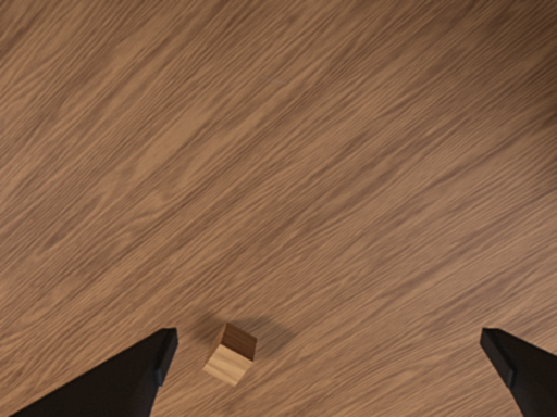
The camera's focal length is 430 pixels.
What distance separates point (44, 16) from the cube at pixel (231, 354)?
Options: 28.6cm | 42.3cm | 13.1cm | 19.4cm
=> 28.6cm
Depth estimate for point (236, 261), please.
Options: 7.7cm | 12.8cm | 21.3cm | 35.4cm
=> 35.4cm
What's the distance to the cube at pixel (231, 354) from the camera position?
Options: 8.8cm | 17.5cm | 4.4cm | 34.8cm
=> 34.8cm
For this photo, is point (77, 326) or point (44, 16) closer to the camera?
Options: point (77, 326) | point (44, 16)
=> point (44, 16)
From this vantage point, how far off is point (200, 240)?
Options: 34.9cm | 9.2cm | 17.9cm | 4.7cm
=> 34.9cm
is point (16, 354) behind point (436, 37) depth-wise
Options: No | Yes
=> Yes
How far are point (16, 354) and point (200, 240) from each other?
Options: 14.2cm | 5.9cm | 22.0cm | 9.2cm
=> 22.0cm
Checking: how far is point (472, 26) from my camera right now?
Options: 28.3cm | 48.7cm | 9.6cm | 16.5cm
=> 28.3cm
